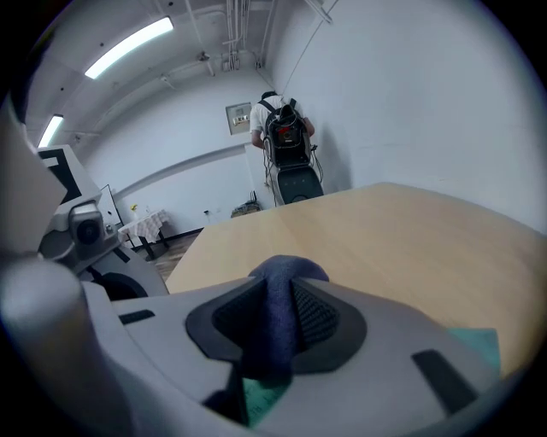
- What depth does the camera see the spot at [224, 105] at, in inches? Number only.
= 77.5
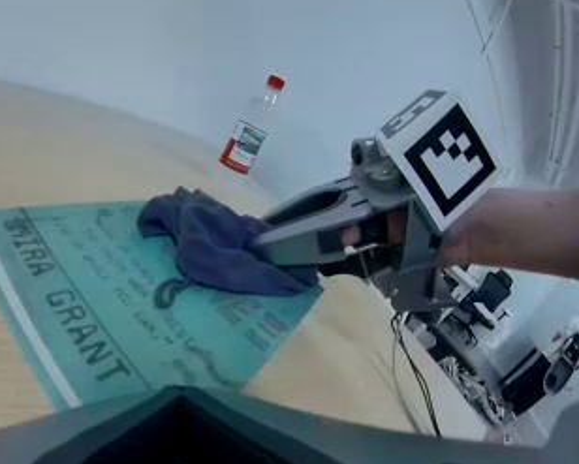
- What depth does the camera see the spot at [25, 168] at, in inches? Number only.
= 8.6
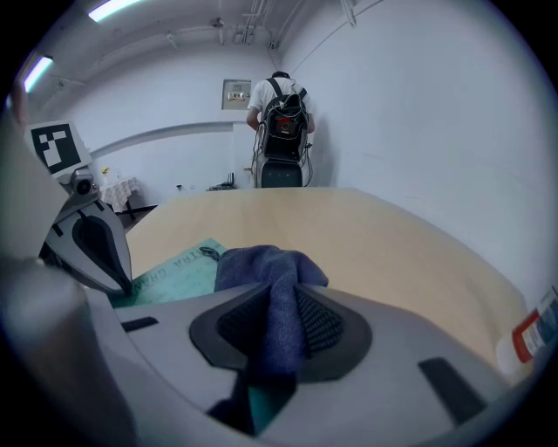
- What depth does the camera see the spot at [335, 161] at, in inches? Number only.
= 38.7
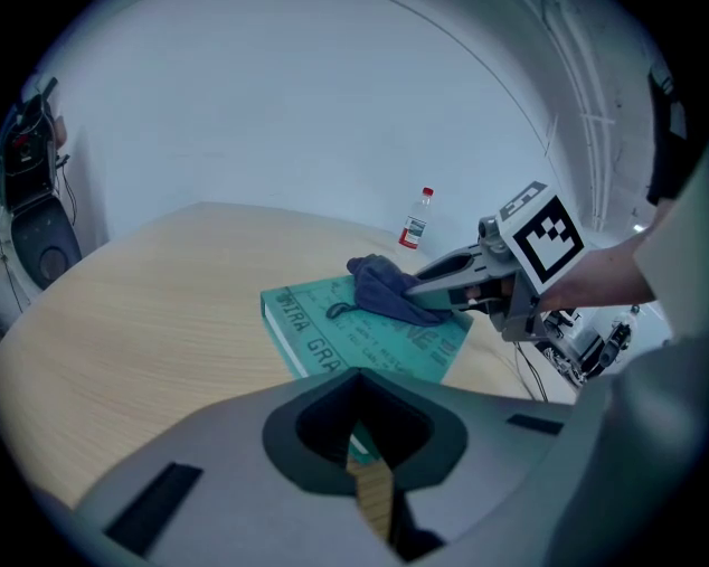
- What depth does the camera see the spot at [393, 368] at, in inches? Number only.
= 5.0
